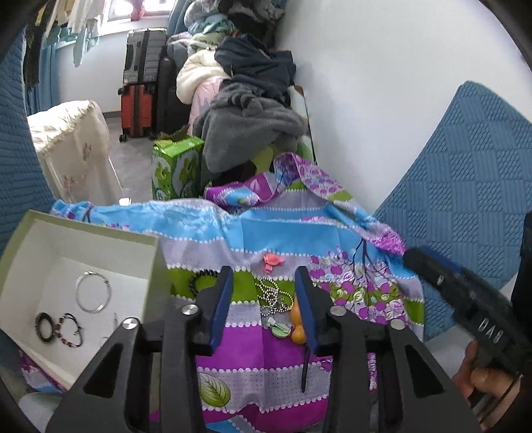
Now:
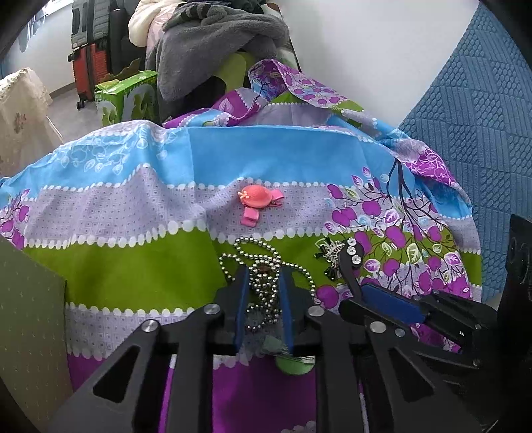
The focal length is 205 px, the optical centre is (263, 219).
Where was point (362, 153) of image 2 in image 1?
[337, 236]
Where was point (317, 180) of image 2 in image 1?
[305, 253]
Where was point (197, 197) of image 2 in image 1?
[244, 256]
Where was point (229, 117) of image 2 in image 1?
[258, 199]
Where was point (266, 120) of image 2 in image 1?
[283, 202]
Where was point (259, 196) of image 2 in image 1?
[273, 259]
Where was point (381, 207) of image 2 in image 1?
[342, 270]
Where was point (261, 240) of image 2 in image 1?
[271, 280]
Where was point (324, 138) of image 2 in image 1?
[314, 228]
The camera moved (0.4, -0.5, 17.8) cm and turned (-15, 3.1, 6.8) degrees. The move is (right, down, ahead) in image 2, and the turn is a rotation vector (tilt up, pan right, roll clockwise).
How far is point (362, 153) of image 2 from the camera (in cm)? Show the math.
In image 1: (337, 236)
Lens distortion: too large to triangulate
Depth ≈ 23.1 cm
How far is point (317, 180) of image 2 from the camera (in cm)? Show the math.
In image 1: (305, 253)
Lens distortion: small
With the camera's turn undone = (305, 253) rotated by (15, -3.1, -6.8) degrees = (294, 195)
Parallax in x = 294 - 317 = -23 px
Pixels from centre = 294 - 263 = 31 px
Depth = (focal length · move right - pixels from centre · move ahead) / parallax = (205 · 0.4 - 31 · 17.8) / (-23) = (82 - 551.8) / (-23) = -469.8 / (-23) = 20.4 cm
